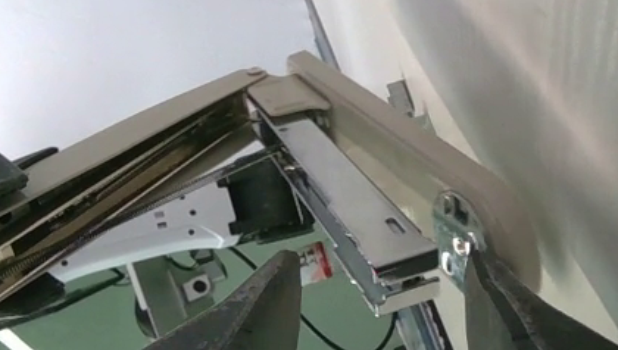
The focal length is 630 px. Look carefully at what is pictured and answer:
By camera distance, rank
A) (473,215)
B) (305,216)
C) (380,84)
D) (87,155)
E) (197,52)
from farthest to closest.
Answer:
(197,52) → (305,216) → (380,84) → (87,155) → (473,215)

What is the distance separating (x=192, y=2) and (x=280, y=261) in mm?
755

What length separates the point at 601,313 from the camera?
126 mm

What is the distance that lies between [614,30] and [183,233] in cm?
53.7

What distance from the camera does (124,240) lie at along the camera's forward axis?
58.4 centimetres

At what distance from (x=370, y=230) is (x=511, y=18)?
5.7 cm

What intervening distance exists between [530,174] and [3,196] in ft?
0.45

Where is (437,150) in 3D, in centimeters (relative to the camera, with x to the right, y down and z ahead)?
(3.4, -0.6, 16.5)

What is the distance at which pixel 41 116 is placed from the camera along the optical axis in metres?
0.91

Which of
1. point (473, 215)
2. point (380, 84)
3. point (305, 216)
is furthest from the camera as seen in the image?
point (305, 216)

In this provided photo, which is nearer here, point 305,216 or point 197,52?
point 305,216

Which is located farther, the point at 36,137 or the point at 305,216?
the point at 36,137

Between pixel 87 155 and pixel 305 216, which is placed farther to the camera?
pixel 305 216

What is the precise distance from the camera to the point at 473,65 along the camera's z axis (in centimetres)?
16.7

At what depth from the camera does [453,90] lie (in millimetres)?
195

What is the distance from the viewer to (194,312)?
3.945 ft

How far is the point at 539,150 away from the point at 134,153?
4.96 inches

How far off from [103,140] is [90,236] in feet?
0.10

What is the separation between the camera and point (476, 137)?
0.19 m

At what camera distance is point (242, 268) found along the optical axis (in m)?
1.25

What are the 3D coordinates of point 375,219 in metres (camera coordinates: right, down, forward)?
(0.017, 0.011, 0.152)

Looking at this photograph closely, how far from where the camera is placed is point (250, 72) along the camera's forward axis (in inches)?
9.64

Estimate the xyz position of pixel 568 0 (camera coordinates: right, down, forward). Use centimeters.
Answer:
(4.2, -2.8, 9.9)
